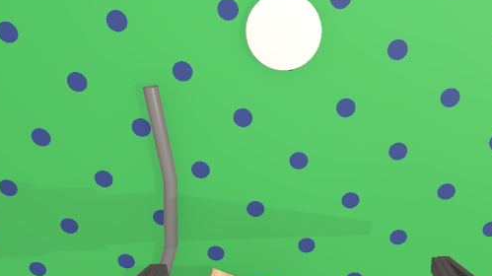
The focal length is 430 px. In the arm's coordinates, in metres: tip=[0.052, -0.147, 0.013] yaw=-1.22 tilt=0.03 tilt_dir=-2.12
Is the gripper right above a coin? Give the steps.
Coin: pixel (283, 31)
Where the gripper would land: (296, 233)
Gap right in the image ≈ -0.002 m
Gap up in the image ≈ 0.068 m
Image right, in the arm's axes = (cos(yaw), sin(yaw)) = (cos(-1.22), sin(-1.22)) = (0.344, -0.939)
Image up, in the arm's axes = (-sin(yaw), cos(yaw)) = (0.939, 0.344)
Move = gap right * image right + gap up * image up = -0.002 * (0.344, -0.939) + 0.068 * (0.939, 0.344) = (0.063, 0.025) m
New position = tip + move = (0.052, -0.147) + (0.063, 0.025) = (0.115, -0.122) m
Length of the move = sqrt(0.063^2 + 0.025^2) = 0.068 m
Lined up (within 0.02 m)? 0.068 >= 0.02, so no
